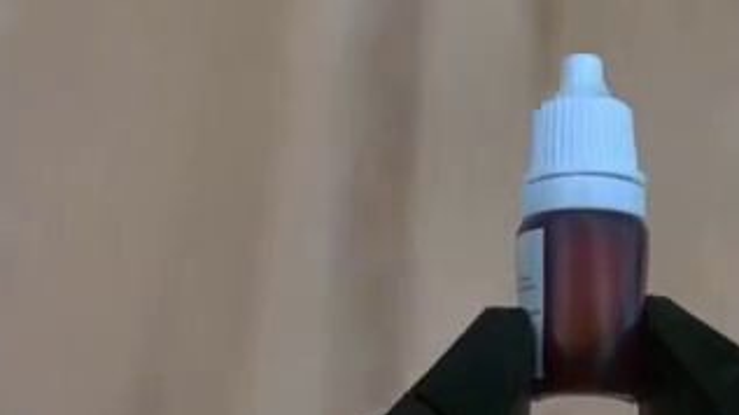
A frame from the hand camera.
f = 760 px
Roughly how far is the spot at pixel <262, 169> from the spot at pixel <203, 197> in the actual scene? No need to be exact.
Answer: 0.02 metres.
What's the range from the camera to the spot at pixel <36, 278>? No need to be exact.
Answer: 0.23 metres.
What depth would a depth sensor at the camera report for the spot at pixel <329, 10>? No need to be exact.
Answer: 0.26 metres.
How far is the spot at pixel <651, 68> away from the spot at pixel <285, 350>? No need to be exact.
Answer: 0.16 metres.
